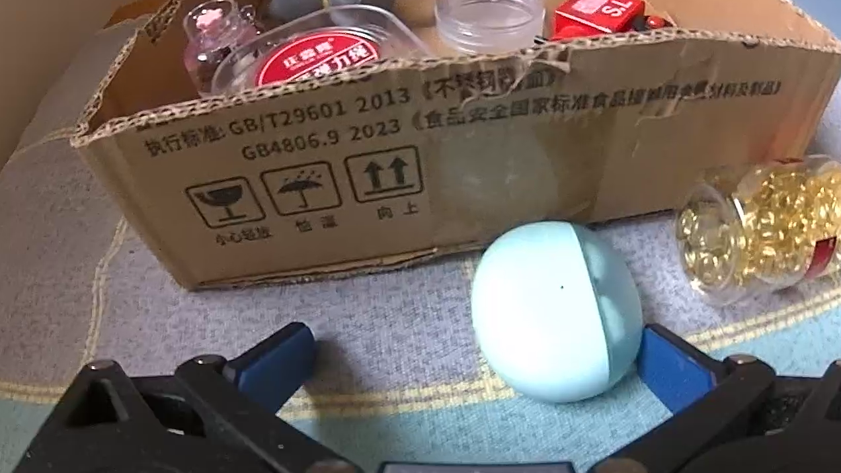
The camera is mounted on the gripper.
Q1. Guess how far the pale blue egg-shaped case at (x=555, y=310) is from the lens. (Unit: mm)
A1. ~130 mm

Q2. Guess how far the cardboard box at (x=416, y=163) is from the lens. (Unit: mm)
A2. ~133 mm

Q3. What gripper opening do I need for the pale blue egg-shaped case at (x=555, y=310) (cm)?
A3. ~4.9 cm

